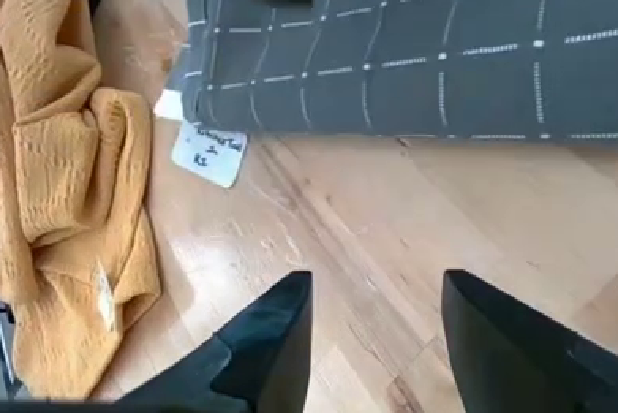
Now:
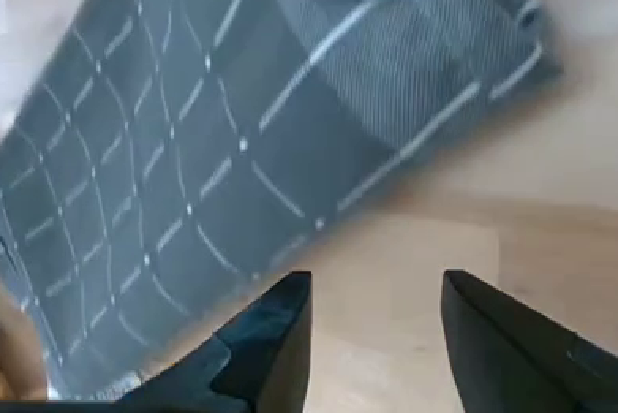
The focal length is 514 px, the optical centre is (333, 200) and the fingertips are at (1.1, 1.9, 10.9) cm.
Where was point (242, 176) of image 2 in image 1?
[519, 65]
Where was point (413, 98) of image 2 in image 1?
out of view
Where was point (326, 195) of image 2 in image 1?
[575, 122]
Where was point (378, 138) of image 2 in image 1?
out of view
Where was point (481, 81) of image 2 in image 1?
out of view
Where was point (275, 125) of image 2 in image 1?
[583, 48]
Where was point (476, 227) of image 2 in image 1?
out of view
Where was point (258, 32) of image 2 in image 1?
out of view
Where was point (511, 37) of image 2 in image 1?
out of view
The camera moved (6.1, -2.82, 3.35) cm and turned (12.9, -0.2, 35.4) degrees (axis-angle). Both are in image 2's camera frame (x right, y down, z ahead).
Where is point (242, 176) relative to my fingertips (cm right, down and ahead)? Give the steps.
Match in image 1: (519, 65)
Lens distortion: small
Corrected for the turn = (519, 65) rotated by (-12.9, 0.2, -35.4) degrees = (438, 99)
Disparity in x = 438 − 242 = 196 px
Pixels from centre = 438 − 333 = 105 px
Depth = (focal length × move right − pixels from centre × move ahead) / disparity = (514 × 6.1 − 105 × 3.35) / 196 = (3135.4 − 351.75) / 196 = 2783.65 / 196 = 14.2 cm
Right of the camera = (x − centre x) × depth / focal length = (242 − 333) × 14.2 / 514 = -2.5 cm
Down from the camera = (y − centre y) × depth / focal length = (176 − 200) × 14.2 / 514 = -0.7 cm
Offset = (right, down, depth) − fingertips = (-2.5, -0.7, 14.2) − (1.1, 1.9, 10.9) = (-3.6, -2.6, 3.3) cm
Between the fingers? no
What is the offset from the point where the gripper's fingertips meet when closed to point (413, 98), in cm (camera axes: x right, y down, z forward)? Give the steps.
Match in image 1: out of view, so can't triangulate
Depth by eye ≈ 11.1 cm
Right of the camera = (x − centre x) × depth / focal length = (413 − 333) × 11.1 / 514 = 1.7 cm
Down from the camera = (y − centre y) × depth / focal length = (98 − 200) × 11.1 / 514 = -2.2 cm
Offset = (right, down, depth) − fingertips = (1.7, -2.2, 11.1) − (1.1, 1.9, 10.9) = (0.6, -4.1, 0.2) cm
Between the fingers? no
